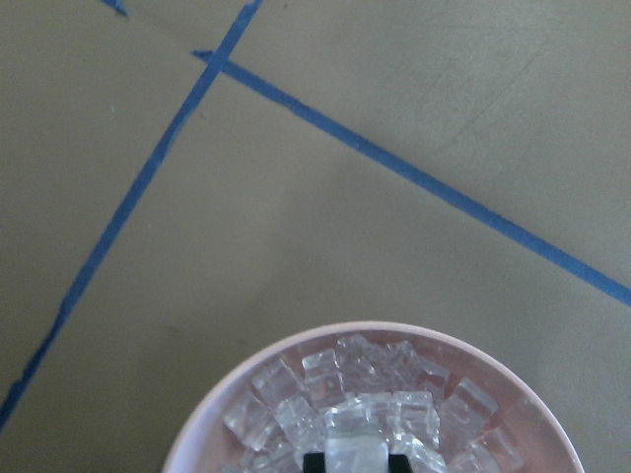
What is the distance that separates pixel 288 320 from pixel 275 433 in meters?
0.075

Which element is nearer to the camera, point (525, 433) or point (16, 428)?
point (525, 433)

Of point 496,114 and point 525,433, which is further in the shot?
point 496,114

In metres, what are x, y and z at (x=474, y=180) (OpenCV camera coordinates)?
(0.108, -0.037, 0.310)

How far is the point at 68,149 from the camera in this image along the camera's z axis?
12.56 inches

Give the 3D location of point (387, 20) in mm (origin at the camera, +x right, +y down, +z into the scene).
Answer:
(50, -151, 319)

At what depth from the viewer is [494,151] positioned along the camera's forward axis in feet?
1.022

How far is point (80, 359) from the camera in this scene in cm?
30.9

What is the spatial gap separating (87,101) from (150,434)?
0.765ft

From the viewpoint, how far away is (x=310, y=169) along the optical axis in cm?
31.4

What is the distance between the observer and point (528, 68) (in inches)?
12.38

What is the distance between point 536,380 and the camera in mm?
301

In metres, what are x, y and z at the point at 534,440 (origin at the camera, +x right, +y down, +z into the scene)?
(0.109, 0.103, 0.227)

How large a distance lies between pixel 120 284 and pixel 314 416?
0.527ft

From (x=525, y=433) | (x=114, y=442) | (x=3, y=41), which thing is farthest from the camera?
(x=3, y=41)

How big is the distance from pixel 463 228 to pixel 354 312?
9.4 cm

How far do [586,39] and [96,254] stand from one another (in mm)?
370

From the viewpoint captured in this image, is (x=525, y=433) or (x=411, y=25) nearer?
(x=525, y=433)

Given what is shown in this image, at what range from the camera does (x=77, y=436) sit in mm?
305

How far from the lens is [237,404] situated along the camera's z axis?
0.255 meters

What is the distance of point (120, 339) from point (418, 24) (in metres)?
0.299

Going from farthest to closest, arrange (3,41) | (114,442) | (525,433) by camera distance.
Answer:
(3,41), (114,442), (525,433)

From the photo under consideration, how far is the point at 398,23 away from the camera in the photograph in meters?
0.319
